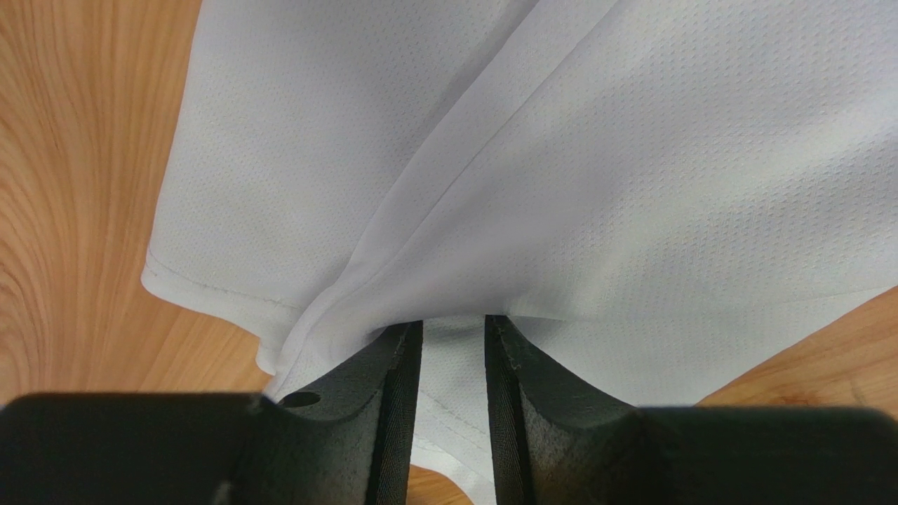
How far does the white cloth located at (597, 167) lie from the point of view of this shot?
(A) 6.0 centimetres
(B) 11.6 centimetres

(B)

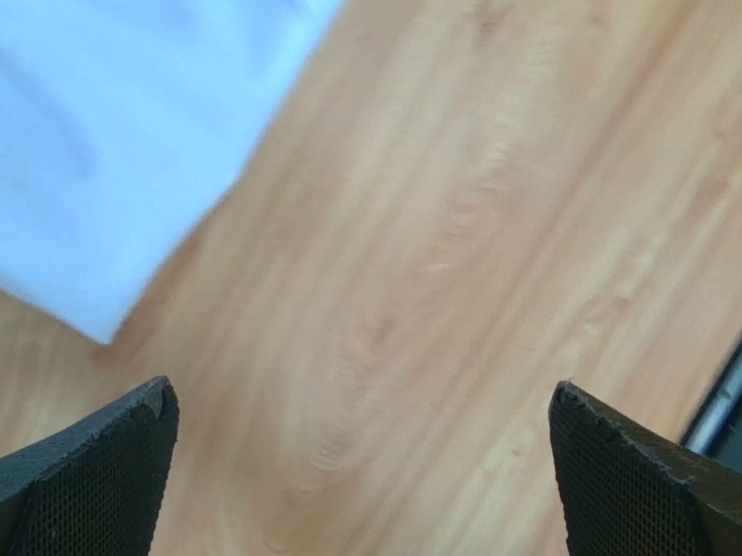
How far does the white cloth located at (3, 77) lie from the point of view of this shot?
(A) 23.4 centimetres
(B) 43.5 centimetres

(A)

